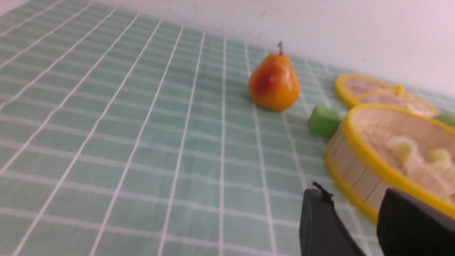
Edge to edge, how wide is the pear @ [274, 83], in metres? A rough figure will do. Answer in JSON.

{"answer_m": 0.07}

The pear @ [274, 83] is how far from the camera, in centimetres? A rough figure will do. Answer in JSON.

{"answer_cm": 43}

